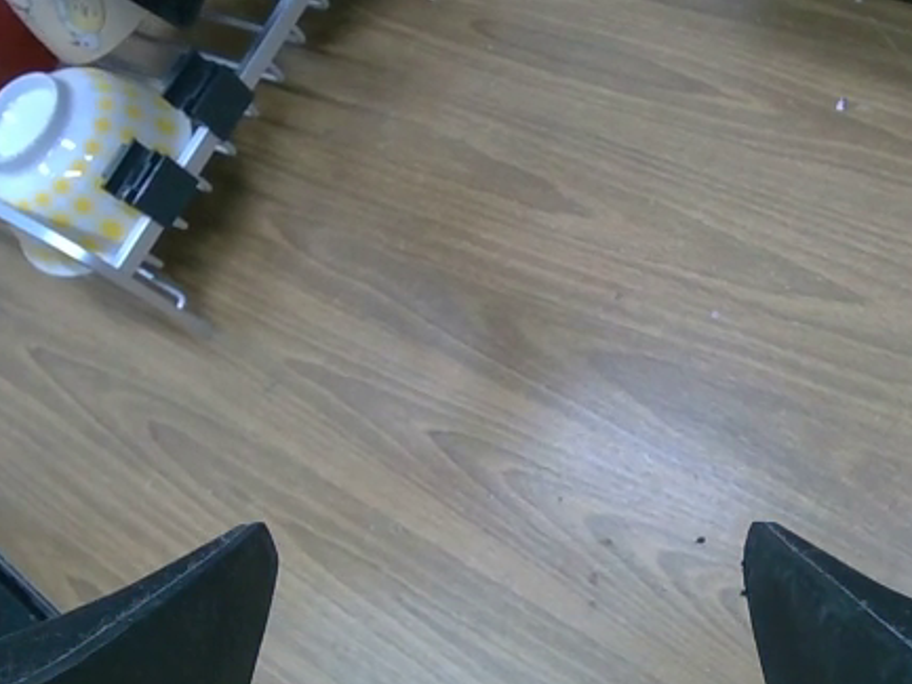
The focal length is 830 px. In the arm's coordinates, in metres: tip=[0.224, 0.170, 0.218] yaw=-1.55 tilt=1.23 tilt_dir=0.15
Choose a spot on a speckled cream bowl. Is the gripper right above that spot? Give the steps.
Speckled cream bowl: at (53, 129)
Where the gripper would land: (693, 639)
Error right in the picture: about -0.280 m
Error up in the picture: about 0.246 m
Picture right, in the arm's axes = (cos(yaw), sin(yaw)) = (cos(-1.55), sin(-1.55)) = (0.021, -1.000)
Picture up, in the arm's axes = (-sin(yaw), cos(yaw)) = (1.000, 0.021)
Move = error right * picture right + error up * picture up = -0.280 * (0.021, -1.000) + 0.246 * (1.000, 0.021) = (0.240, 0.285) m
New position = tip + move = (0.224, 0.170) + (0.240, 0.285) = (0.464, 0.455) m
Distance to move = sqrt(0.240^2 + 0.285^2) = 0.373 m
Lined up (within 0.02 m)? 0.373 >= 0.02, so no
